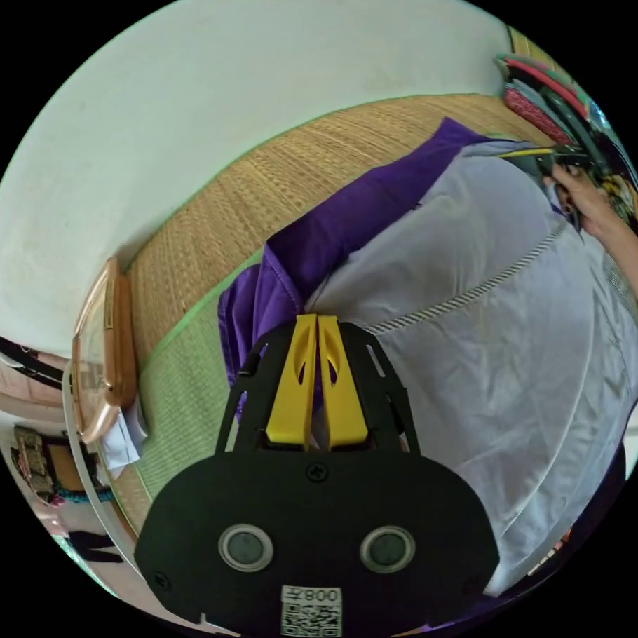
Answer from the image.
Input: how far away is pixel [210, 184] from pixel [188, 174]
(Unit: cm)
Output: 5.6 centimeters
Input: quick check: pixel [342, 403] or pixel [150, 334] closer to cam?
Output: Pixel [342, 403]
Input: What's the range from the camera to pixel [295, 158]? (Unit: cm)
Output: 28.6 centimeters
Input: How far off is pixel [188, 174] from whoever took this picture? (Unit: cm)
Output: 29.8 centimeters
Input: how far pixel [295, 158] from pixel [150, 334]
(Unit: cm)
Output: 40.1 centimeters
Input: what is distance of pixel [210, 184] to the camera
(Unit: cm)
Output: 33.2 centimeters
